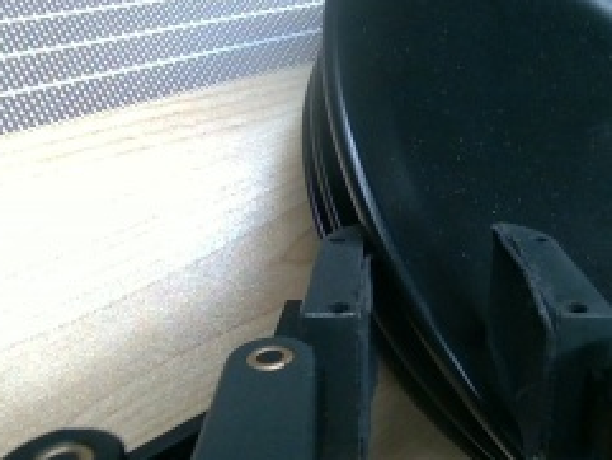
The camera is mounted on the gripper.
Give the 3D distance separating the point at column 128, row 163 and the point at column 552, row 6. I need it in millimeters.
153
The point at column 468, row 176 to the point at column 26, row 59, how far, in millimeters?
129
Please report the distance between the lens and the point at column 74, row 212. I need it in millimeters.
151
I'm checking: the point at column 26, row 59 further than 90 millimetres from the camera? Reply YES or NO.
YES
